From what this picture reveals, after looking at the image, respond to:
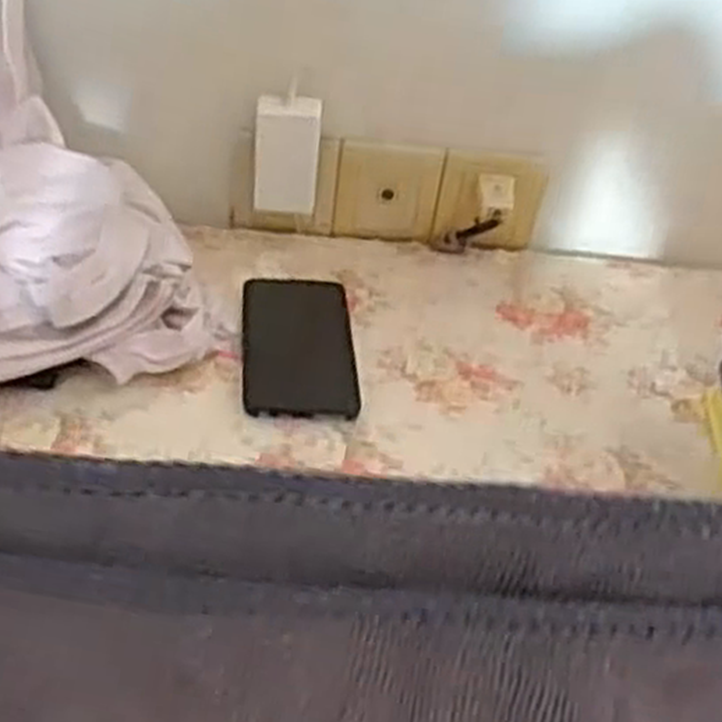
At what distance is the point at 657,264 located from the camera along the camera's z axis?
90.9 cm

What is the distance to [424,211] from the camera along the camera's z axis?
0.89 meters

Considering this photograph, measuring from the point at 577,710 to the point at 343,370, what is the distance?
22.37 inches

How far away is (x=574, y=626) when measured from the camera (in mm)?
160

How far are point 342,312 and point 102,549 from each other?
64.5cm

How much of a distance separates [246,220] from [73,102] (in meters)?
0.17

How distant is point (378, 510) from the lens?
0.14 m

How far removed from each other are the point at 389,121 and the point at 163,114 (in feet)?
0.60

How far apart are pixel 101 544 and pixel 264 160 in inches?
28.28

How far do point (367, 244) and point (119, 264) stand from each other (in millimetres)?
260

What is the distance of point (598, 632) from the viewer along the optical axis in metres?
0.16

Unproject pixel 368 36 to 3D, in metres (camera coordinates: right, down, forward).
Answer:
(0.004, -0.251, 0.841)

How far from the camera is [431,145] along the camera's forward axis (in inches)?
34.33

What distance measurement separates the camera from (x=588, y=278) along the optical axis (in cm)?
87.3

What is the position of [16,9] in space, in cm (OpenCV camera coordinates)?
(-24.6, -24.7, 74.4)

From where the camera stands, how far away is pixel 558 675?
0.16 m

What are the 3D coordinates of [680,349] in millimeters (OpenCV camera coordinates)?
(241, -6, 807)

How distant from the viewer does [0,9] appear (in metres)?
0.74
